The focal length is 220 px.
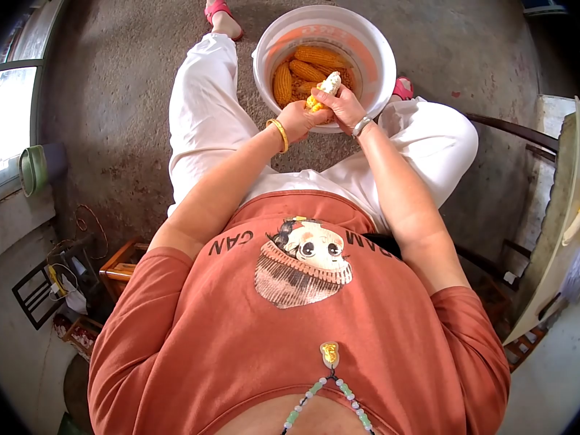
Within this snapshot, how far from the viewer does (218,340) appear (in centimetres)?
14.2

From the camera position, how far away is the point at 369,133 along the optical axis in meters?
0.348

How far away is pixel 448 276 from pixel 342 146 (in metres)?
0.644

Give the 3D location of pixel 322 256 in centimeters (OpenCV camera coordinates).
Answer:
(3.2, 3.9, 21.8)

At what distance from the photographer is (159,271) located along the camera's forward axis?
0.214 metres

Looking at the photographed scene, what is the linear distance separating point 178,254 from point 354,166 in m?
0.353

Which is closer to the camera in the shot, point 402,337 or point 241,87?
point 402,337

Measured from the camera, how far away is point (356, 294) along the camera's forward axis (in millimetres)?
178

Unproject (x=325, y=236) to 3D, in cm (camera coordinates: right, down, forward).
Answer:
(3.8, 2.0, 23.4)

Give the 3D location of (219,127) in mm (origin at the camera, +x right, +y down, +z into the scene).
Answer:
(-135, -171, 385)

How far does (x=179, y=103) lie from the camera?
35.6cm

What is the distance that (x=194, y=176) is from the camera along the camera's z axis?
15.20 inches

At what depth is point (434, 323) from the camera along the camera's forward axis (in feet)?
0.516

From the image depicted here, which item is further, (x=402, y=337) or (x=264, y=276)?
(x=264, y=276)

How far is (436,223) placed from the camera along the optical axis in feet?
0.938

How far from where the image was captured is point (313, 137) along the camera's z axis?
2.500ft

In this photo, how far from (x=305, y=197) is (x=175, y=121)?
30.0cm

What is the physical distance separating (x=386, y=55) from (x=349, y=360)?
1.795 feet

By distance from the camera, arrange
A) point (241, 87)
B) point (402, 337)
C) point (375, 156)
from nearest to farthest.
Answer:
point (402, 337) < point (375, 156) < point (241, 87)

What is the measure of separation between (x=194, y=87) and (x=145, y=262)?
0.325m

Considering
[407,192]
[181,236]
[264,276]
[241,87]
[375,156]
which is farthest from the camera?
[241,87]

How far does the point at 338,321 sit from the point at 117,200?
3.701 feet

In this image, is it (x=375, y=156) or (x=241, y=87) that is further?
(x=241, y=87)
